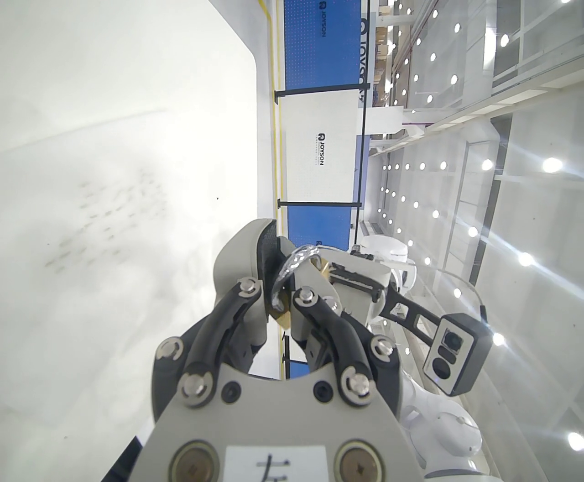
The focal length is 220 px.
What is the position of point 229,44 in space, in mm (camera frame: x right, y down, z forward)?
(-105, -374, 396)

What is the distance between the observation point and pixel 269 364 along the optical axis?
11.149 ft

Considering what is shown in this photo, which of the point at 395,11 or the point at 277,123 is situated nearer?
the point at 277,123

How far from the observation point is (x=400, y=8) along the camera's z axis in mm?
7831

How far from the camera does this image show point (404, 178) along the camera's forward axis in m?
11.22

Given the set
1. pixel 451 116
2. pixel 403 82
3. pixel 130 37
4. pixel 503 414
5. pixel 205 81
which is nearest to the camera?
pixel 130 37

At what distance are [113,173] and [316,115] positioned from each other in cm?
293.7

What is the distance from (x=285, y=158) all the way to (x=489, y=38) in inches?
327.75

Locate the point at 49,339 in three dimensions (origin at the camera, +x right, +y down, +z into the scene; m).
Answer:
(-0.200, 0.084, 0.170)

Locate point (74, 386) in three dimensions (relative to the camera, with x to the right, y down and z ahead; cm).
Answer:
(-20.2, 14.0, 19.2)

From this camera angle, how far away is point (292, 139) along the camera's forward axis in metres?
2.85

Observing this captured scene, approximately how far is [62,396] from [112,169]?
22.0cm

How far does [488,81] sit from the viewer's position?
6.42 m

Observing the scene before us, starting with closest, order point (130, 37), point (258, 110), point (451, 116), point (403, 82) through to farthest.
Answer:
point (130, 37)
point (258, 110)
point (451, 116)
point (403, 82)

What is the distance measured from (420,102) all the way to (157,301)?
503.39 inches

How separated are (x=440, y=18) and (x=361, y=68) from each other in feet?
30.12

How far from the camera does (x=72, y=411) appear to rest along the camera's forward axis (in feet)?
0.62

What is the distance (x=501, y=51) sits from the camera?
18.370ft

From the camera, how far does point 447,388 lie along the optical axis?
0.585 ft

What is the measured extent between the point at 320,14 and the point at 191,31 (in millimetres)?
3047

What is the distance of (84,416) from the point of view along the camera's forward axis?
20.1 centimetres

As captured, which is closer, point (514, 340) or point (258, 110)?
point (258, 110)
